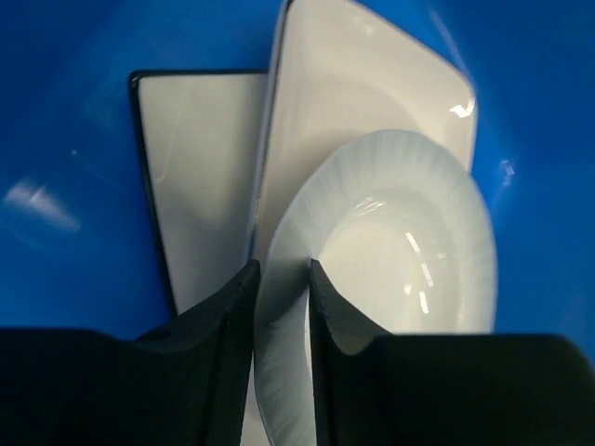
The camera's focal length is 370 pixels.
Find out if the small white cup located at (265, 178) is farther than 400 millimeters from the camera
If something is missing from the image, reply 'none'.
none
What's the range from the camera to the white rectangular tray located at (353, 84)? (in millimeters)
If something is missing from the image, reply 'none'.
181
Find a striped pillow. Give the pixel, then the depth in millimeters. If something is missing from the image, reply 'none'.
none
Report the depth value at the round white dish located at (401, 242). (in millimeters)
If something is missing from the image, reply 'none'.
201
